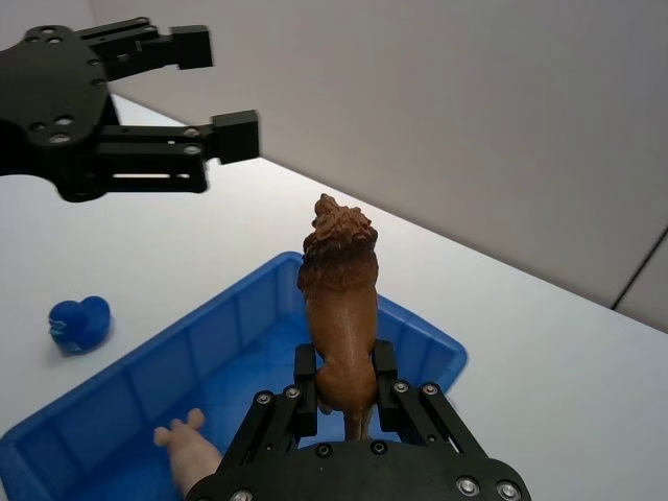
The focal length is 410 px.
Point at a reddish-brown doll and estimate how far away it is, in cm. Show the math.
Location: (340, 282)
Opposite edges: (307, 316), (376, 318)
Apparent size = √((376 − 307)² + (318 − 316)²) = 69 px
Real size ≈ 2.8 cm
Distance = focal length × real size / apparent size = 410 × 2.8 / 69 = 16.6 cm
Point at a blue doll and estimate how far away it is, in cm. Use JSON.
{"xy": [79, 323], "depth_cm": 33.6}
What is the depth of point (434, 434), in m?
0.124
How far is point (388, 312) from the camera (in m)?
0.316
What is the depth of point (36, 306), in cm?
38.5
